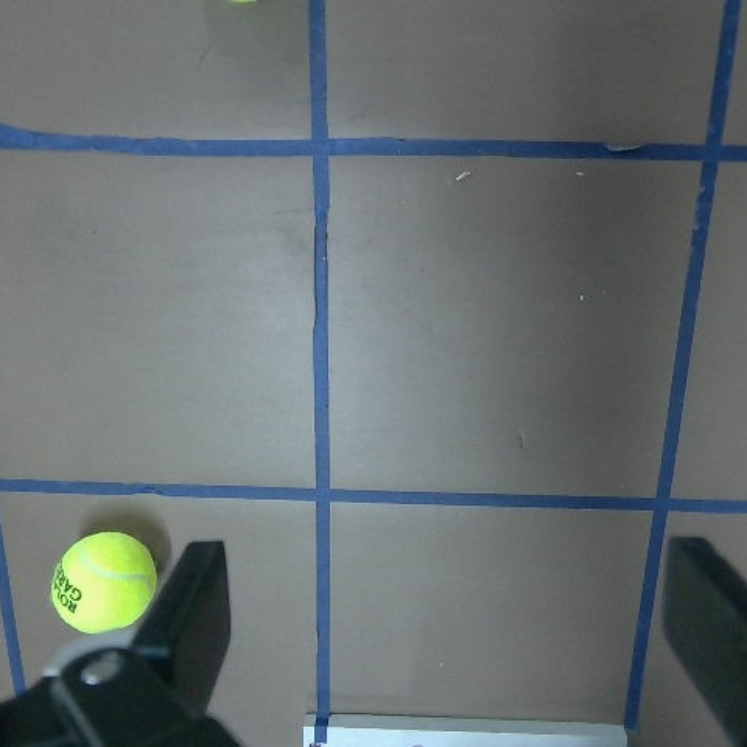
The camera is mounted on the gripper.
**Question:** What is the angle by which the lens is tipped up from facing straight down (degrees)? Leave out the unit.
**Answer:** 18

